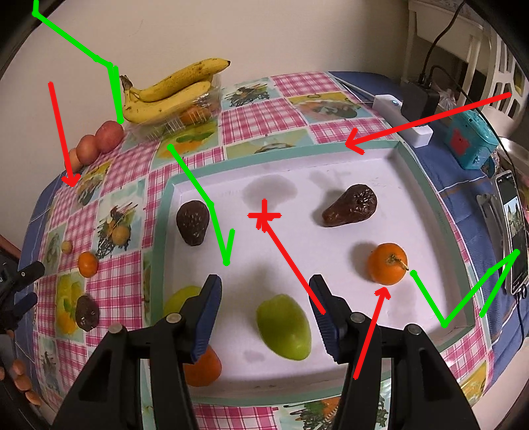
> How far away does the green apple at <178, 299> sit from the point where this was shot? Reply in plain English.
The camera is 143 mm from the green apple at <178, 299>.
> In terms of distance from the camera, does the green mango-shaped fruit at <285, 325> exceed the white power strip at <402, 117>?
No.
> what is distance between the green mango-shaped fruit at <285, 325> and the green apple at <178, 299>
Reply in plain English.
83 mm
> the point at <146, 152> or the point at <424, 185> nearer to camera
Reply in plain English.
It's the point at <424, 185>.
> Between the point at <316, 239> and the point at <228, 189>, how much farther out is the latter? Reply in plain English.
Around 43 mm deeper.
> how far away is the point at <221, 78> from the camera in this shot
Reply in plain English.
About 366 mm.
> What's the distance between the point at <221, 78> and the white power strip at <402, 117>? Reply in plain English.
I'd say 380 mm.
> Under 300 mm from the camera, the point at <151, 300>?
Yes.
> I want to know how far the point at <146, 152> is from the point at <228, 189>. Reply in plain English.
Roughly 210 mm in a straight line.
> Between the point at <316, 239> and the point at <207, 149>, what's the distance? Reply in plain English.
That's roughly 193 mm.
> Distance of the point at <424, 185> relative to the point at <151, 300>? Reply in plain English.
302 mm
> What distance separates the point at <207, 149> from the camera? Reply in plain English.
The depth is 264 mm.
